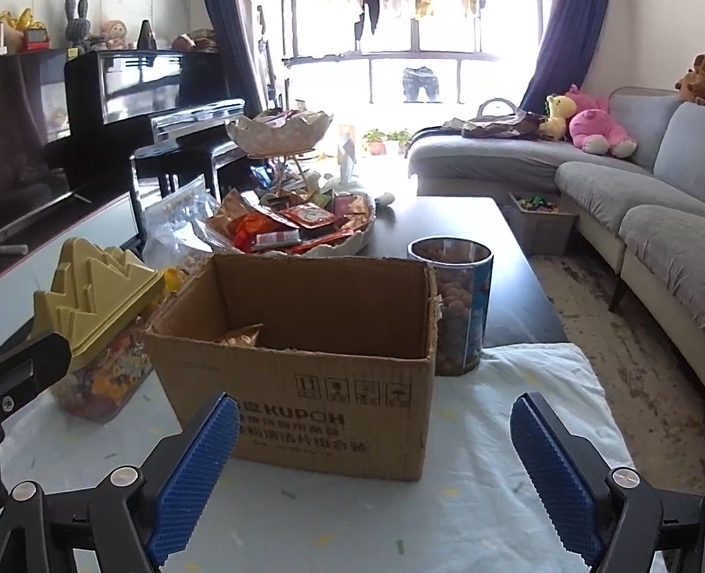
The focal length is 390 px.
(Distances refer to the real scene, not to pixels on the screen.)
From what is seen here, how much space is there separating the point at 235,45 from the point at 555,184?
7.403 feet

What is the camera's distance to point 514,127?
1.94 metres

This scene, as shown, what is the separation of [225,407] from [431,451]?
0.30 meters

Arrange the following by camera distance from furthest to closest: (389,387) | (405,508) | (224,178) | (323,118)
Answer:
(224,178) > (323,118) > (405,508) > (389,387)

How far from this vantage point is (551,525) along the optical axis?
0.845ft

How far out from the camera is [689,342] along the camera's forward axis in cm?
71.9

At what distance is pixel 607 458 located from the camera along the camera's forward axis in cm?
30.4

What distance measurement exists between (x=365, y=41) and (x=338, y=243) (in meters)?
3.45

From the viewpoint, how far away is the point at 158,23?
2.04 m

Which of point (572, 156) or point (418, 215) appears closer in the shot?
point (418, 215)

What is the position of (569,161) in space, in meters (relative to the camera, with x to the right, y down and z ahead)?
(1.022, -0.594, 1.600)

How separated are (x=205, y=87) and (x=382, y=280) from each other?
2.66 m

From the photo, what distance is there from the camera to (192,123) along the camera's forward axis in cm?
180.8

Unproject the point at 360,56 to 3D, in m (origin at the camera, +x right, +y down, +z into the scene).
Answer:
(0.055, -2.449, 3.694)

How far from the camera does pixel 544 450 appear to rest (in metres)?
0.09

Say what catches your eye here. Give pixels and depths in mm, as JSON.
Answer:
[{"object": "yellow lid", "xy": [93, 317], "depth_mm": 379}, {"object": "white leaf-shaped tray", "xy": [356, 241], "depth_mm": 563}, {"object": "open cardboard box", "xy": [318, 393], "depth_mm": 275}, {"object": "dark coffee table", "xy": [446, 221], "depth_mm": 906}]

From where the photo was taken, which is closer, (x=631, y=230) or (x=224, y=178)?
(x=631, y=230)

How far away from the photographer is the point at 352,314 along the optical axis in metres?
0.41
